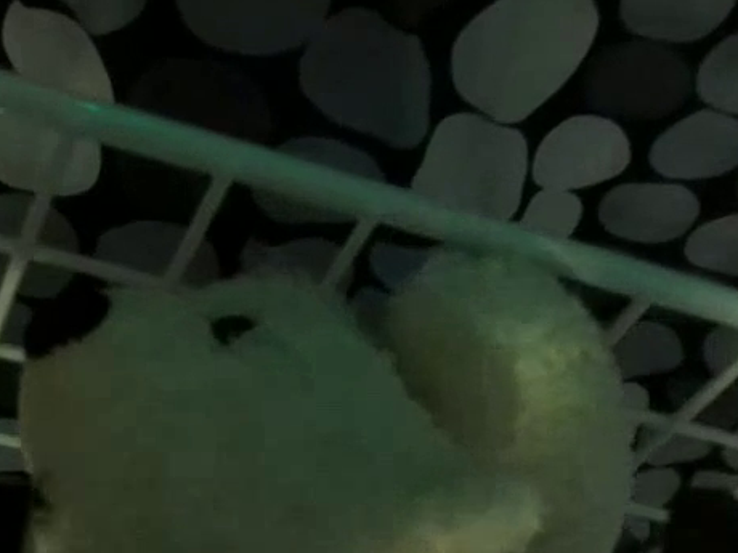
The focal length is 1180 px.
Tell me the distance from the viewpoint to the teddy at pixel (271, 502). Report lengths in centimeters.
about 18.2 centimeters
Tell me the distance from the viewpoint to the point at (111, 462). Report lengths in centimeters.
about 18.2 centimeters
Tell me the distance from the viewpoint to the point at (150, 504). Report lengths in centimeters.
about 18.0 centimeters
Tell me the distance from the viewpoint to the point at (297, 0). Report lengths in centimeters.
about 34.7 centimeters
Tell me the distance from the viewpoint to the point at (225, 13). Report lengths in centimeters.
about 34.9 centimeters
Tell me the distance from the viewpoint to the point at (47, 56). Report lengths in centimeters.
about 36.4 centimeters
